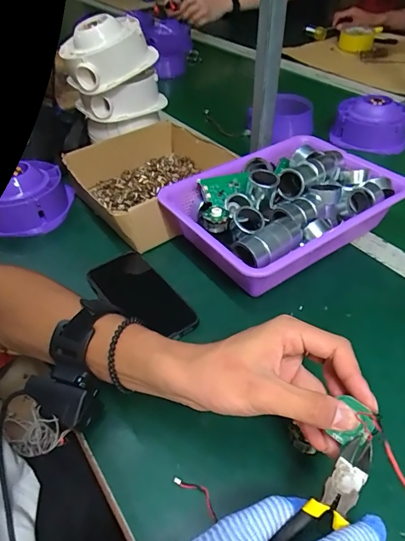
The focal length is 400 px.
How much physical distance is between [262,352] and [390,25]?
3.828ft

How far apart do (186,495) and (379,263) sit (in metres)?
0.35

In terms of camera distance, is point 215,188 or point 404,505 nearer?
point 404,505

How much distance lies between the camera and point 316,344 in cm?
29.5

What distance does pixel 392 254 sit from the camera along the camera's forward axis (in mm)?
512

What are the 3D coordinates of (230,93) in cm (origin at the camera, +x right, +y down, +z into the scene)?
(8.9, -56.5, 129.2)

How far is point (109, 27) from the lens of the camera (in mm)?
563

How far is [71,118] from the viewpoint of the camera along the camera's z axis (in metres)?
0.69

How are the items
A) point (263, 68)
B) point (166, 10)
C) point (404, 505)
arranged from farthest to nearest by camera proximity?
point (166, 10) → point (263, 68) → point (404, 505)

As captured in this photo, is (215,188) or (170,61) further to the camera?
(170,61)

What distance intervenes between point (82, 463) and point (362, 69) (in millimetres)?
1003

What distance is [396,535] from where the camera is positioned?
0.965ft

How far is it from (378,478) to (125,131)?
1.839 ft

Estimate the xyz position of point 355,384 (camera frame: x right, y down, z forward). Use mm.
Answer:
(107, 80, 283)

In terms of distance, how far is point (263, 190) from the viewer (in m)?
0.51

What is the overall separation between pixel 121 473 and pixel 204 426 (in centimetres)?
7.8

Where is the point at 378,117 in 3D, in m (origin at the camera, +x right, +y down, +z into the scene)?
(0.297, -0.258, 0.680)

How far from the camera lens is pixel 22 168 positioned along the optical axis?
1.840 feet

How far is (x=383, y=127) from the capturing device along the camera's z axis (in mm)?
676

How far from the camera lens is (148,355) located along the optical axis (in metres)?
0.32

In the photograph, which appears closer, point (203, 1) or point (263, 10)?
point (263, 10)

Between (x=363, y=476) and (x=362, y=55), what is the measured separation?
101.0cm

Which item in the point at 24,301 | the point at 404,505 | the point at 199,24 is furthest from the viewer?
the point at 199,24
